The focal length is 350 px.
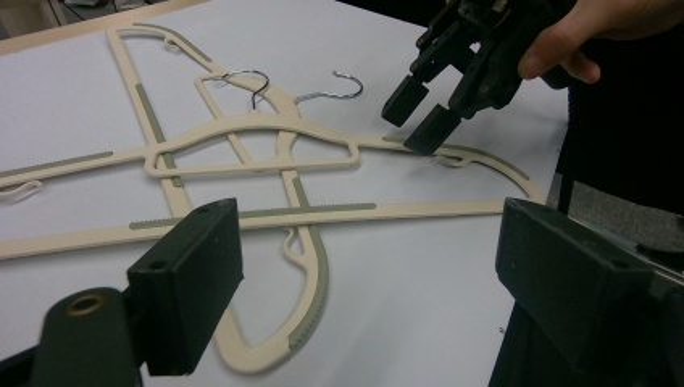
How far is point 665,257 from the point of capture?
3.128ft

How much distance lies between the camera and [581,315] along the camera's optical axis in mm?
69

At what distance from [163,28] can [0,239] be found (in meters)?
0.302

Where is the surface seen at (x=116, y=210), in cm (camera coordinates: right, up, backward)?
(-14.4, -1.1, -22.2)

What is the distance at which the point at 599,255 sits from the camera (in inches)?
2.61

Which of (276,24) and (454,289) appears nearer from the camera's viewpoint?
(454,289)

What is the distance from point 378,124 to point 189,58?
0.221 meters

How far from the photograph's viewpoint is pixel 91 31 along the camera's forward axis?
17.26 inches

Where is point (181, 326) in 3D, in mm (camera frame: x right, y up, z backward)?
(-31, -26, -67)

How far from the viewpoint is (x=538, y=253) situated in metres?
0.082

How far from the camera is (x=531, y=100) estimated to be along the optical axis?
15.15 inches

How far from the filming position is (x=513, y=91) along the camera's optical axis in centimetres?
22.4

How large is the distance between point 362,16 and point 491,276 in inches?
17.34

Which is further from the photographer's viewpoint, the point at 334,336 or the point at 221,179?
the point at 221,179

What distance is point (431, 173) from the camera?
28.1 cm

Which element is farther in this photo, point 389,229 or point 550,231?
point 389,229

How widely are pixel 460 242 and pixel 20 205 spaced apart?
282 mm

